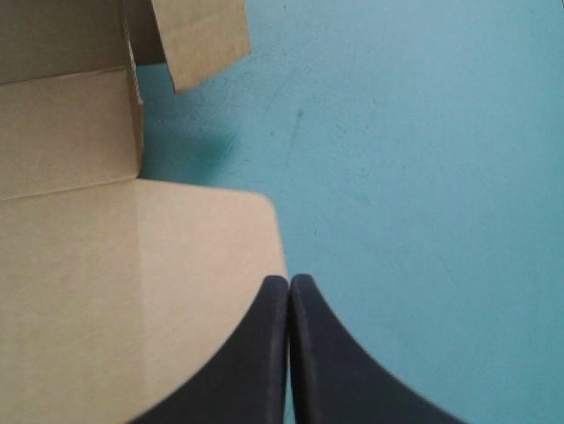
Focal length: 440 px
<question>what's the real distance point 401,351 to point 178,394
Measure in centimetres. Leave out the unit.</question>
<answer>30.4</answer>
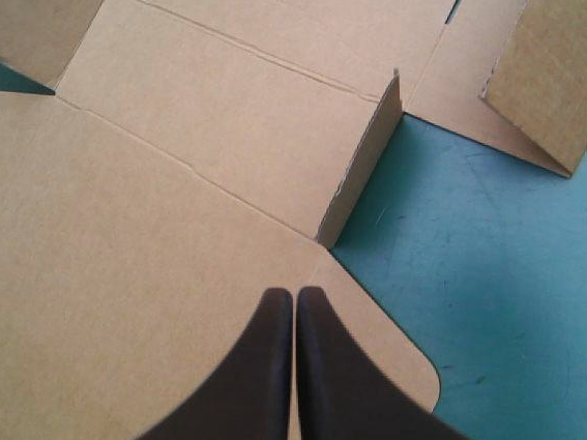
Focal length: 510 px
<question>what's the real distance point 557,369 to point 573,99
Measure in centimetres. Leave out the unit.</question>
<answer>14.4</answer>
